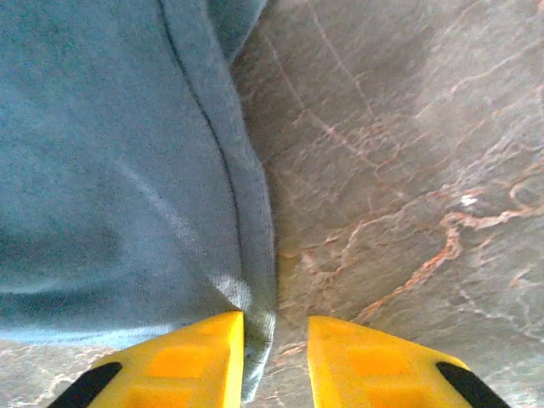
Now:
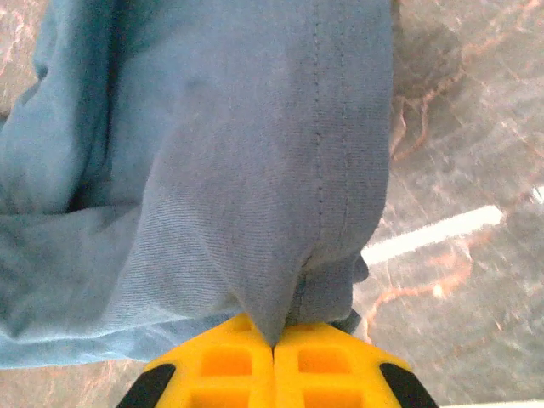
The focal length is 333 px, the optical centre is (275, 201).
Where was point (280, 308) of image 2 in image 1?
moved
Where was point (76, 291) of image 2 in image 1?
out of view
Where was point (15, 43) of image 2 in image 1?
out of view
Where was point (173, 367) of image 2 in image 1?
on the gripper
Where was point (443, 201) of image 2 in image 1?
out of view
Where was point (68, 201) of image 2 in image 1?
out of view
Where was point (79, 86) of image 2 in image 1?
out of view
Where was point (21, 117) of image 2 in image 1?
out of view
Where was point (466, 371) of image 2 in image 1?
out of view
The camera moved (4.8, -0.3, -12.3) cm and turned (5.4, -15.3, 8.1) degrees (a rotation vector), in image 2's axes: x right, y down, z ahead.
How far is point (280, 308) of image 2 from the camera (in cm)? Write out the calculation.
Same point in image 1: it moved, so can't triangulate
Depth: about 7.7 cm
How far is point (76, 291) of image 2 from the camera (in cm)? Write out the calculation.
Same point in image 1: out of view, so can't triangulate
Depth: about 15.8 cm
